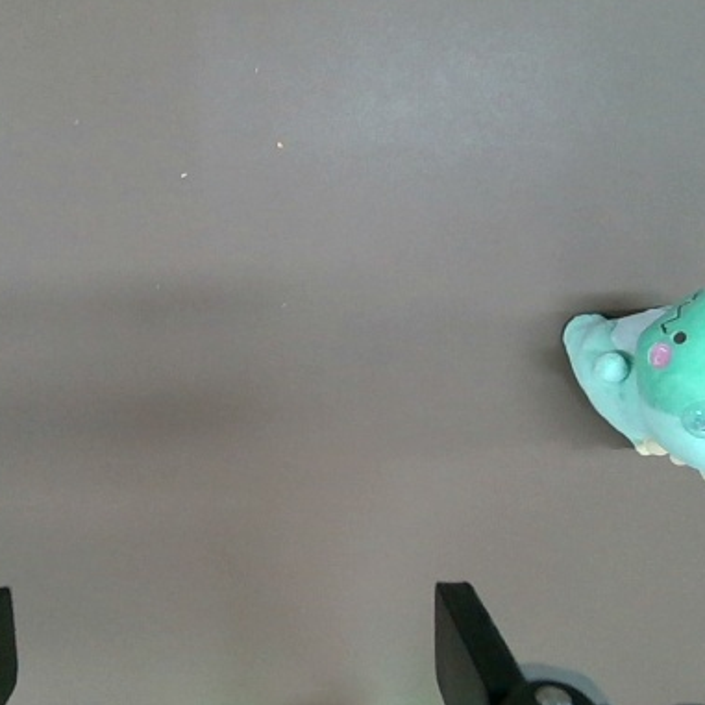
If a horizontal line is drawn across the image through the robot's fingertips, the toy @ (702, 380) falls above it.
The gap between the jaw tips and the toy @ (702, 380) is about 0.40m.
